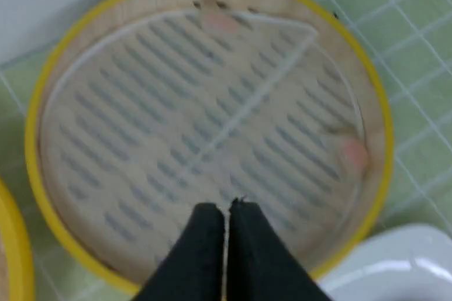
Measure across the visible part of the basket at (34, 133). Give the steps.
Physical span ≈ 25.9 cm
Edge pixels: (24, 142), (390, 116)
Span in the image = sqrt((390 - 24)^2 + (142 - 116)^2) = 367 px
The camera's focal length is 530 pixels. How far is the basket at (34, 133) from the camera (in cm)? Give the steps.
Distance from the camera = focal length * physical span / span in the image = 530 * 25.9 / 367 = 37.4 cm
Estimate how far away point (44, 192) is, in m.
0.34
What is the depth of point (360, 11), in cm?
48.5
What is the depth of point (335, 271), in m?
0.39
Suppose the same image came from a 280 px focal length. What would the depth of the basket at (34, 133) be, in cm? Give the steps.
Distance from the camera = focal length * physical span / span in the image = 280 * 25.9 / 367 = 19.8 cm
